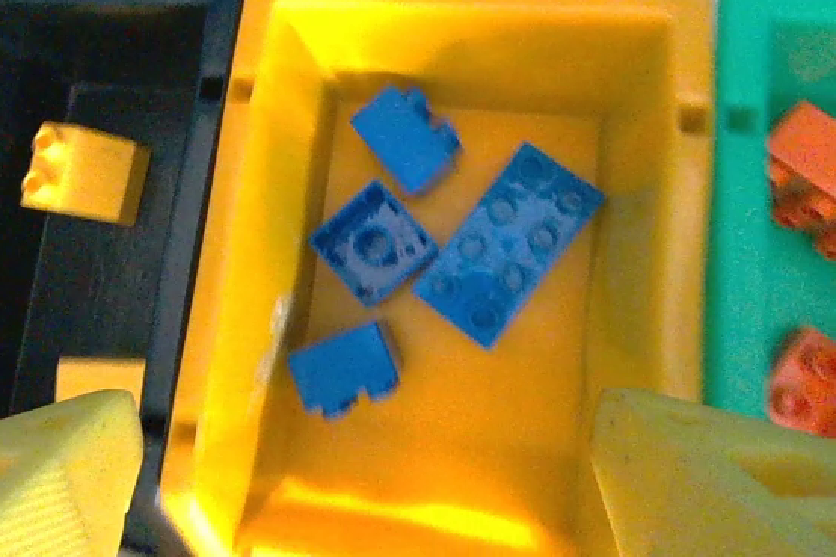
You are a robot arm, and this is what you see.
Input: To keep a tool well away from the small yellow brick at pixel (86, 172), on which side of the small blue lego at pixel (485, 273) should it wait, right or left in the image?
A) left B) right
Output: B)
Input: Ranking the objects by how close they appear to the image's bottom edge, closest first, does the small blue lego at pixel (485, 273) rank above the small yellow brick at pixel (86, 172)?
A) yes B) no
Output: A)
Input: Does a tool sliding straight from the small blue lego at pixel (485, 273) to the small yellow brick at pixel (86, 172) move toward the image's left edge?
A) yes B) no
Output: A)
